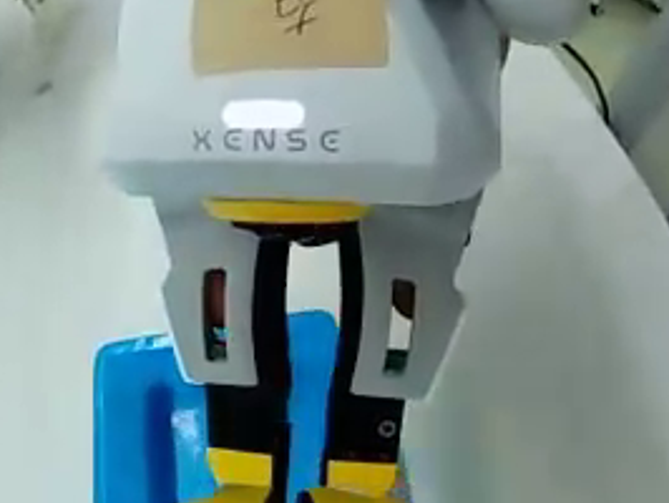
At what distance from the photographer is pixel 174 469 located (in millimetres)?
257

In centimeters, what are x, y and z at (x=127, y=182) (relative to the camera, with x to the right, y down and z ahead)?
(-3.0, -1.0, 7.2)

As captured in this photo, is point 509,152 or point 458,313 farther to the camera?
point 509,152

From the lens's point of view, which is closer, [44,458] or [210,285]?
[210,285]

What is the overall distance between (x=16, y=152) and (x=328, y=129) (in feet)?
1.501

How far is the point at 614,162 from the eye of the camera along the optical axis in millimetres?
356

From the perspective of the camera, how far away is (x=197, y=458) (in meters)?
0.260

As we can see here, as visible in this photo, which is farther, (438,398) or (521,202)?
(521,202)

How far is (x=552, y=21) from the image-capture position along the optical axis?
0.067 metres

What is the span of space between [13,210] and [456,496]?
1.250ft

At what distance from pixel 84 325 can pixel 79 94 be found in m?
0.256

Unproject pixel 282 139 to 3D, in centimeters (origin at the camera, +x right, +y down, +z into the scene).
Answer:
(-0.6, -1.4, 6.5)

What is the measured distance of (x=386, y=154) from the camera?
6.5 cm

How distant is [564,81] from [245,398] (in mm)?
391

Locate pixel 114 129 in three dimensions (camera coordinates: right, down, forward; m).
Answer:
(-0.030, -0.017, 0.067)

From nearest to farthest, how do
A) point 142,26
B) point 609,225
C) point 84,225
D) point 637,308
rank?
point 142,26 → point 637,308 → point 609,225 → point 84,225

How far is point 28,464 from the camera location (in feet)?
0.854

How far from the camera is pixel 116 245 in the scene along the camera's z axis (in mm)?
345

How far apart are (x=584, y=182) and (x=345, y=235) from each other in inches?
10.81

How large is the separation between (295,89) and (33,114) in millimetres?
486

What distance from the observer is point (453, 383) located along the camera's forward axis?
0.277 meters

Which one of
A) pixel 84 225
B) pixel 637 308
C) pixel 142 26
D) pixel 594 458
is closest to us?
pixel 142 26

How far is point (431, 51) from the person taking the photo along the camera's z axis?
0.066 metres
